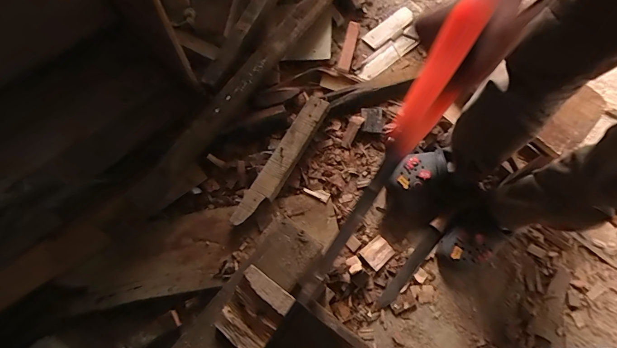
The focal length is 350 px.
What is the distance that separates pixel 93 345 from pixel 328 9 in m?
1.07

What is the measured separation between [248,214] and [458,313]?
54.5 centimetres

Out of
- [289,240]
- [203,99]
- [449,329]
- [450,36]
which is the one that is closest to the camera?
[450,36]

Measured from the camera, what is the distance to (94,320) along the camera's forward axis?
2.451 ft

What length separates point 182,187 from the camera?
865mm

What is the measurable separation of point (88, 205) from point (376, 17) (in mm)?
1026

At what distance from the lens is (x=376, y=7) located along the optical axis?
3.776 feet

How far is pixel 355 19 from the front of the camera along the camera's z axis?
1.12 m

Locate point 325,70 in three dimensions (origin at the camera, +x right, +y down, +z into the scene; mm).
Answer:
(51, -307, 1033)

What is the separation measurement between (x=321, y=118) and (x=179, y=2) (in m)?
0.58

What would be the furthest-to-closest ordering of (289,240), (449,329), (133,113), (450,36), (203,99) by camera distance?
(203,99), (133,113), (449,329), (289,240), (450,36)

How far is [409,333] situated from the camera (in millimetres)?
793

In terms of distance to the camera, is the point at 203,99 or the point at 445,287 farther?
the point at 203,99

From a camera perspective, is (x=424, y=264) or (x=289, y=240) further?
(x=424, y=264)

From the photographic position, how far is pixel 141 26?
116.7cm

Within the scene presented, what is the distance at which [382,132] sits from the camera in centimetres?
97.4

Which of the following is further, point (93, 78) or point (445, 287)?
point (93, 78)

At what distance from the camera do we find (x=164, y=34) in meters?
1.28

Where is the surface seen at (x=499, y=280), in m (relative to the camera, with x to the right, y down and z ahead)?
(0.462, 0.258, 0.838)

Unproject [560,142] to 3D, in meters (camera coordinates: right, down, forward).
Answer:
(0.541, -0.068, 0.745)

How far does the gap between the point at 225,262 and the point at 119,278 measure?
0.24m

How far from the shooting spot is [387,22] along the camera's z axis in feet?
3.71

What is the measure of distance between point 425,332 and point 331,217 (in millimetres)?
338
